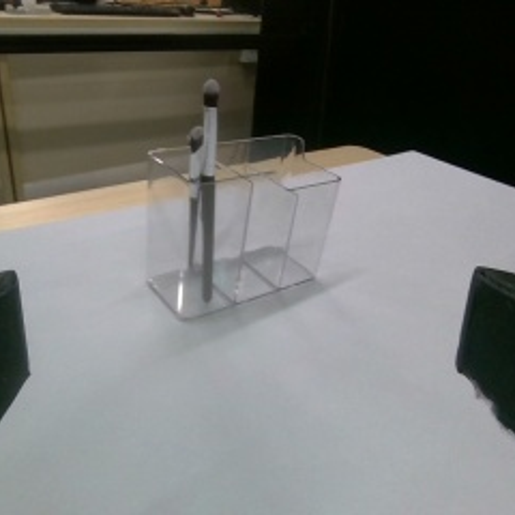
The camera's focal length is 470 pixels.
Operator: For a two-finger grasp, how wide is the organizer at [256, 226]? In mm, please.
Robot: Best guess: 135 mm.
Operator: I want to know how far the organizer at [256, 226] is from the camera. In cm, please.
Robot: It's roughly 30.3 cm from the lens.
